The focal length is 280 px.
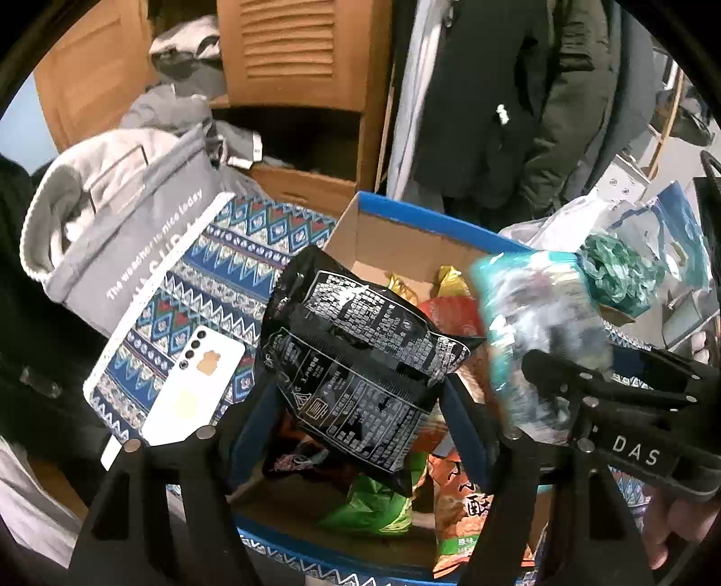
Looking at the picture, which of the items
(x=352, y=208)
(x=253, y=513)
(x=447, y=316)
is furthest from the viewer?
(x=352, y=208)

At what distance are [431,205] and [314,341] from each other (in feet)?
2.259

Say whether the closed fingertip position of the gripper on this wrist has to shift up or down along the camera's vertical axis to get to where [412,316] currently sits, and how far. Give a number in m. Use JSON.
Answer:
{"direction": "up", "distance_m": 0.029}

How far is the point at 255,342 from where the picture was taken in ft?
0.985

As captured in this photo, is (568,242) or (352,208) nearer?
(352,208)

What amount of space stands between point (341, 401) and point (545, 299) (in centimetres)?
13.9

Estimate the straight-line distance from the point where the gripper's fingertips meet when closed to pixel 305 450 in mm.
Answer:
91

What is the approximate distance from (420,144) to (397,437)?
0.523 meters

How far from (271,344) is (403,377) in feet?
0.193

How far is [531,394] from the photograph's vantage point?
0.127 meters

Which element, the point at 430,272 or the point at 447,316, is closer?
the point at 447,316

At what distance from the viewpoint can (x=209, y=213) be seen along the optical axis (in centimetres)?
38.4

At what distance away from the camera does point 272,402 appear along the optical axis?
96mm

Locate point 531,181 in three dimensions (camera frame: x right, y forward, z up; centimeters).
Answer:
(31.7, 40.0, 22.4)

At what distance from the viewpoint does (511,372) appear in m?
0.140

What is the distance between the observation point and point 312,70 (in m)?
0.430

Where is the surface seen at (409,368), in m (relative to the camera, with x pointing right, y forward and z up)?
(0.021, 0.109, -0.026)

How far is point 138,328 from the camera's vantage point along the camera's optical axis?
280 mm

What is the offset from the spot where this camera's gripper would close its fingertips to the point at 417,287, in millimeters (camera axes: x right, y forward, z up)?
(73, 209, 55)

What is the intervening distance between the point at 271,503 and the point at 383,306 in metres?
0.202

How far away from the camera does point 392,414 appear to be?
0.106m

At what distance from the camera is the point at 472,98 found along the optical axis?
0.343 m

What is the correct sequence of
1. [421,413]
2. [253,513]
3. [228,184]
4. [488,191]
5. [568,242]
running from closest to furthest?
[421,413] → [253,513] → [568,242] → [488,191] → [228,184]

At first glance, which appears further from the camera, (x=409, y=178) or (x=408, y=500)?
(x=409, y=178)

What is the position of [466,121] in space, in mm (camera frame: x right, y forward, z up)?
(187, 376, 317)

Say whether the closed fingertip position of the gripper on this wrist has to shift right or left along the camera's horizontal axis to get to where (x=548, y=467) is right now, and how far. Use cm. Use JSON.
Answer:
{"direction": "right", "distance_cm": 5.6}

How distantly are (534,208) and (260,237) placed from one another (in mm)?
487
